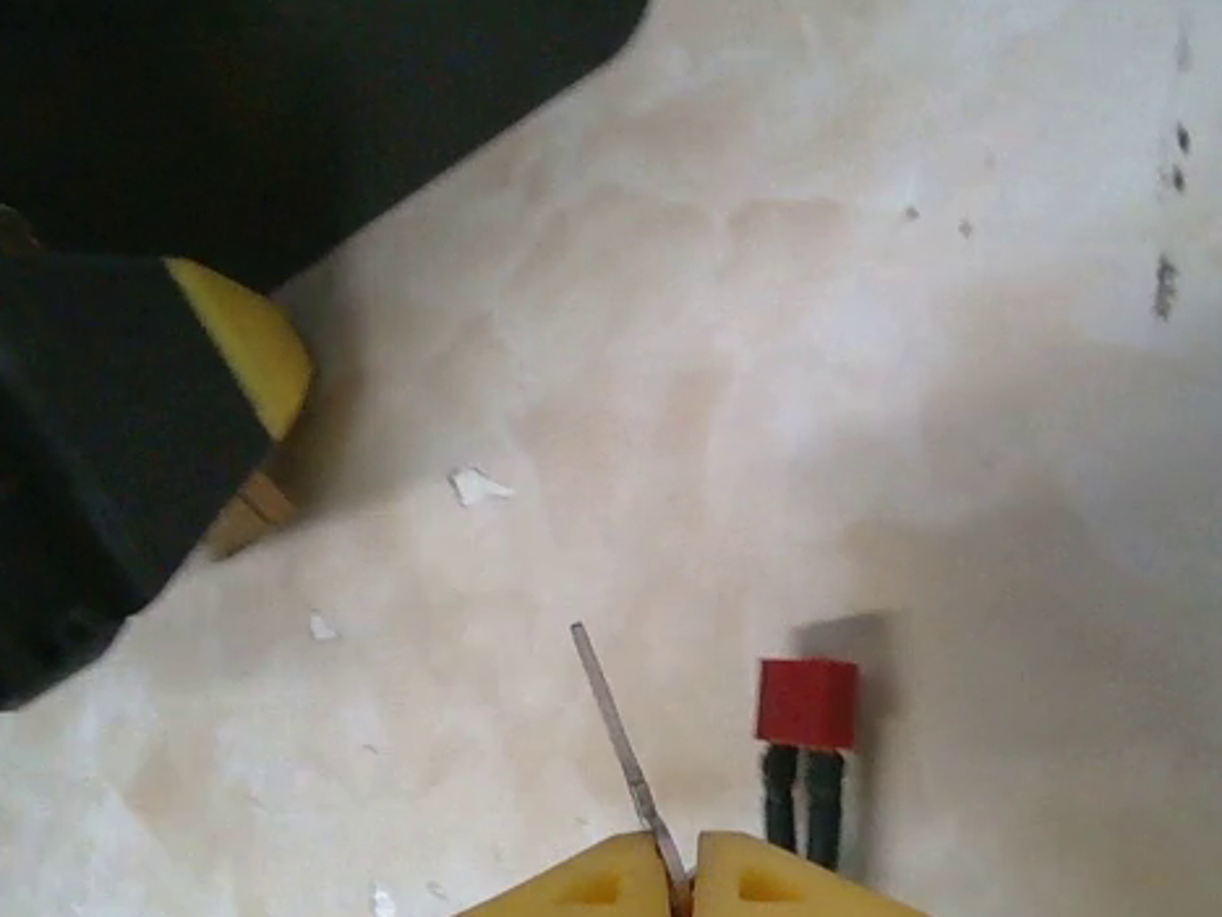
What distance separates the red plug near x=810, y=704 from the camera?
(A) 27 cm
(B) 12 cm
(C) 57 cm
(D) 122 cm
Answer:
(B)
